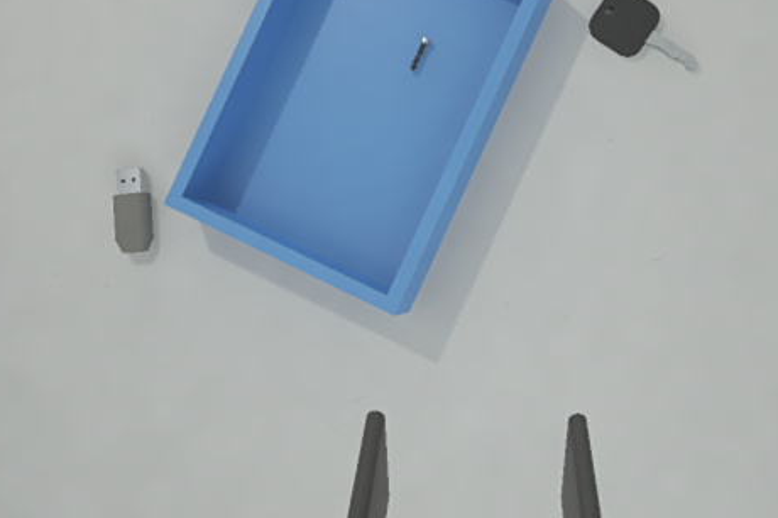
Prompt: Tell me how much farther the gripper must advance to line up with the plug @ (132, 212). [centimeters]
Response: About 21.7 centimeters, forward only.

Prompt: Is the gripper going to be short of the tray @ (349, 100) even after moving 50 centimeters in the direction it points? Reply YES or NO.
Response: NO

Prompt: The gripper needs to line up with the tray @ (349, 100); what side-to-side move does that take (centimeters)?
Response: Roughly 6.2 centimeters left for the tray @ (349, 100).

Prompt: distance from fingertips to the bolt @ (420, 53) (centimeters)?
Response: The gap is 24.5 centimeters.

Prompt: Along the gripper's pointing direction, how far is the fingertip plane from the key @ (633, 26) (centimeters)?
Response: Looks like 24.1 centimeters.

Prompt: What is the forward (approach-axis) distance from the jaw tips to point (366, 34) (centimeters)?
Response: Around 25.5 centimeters forward.

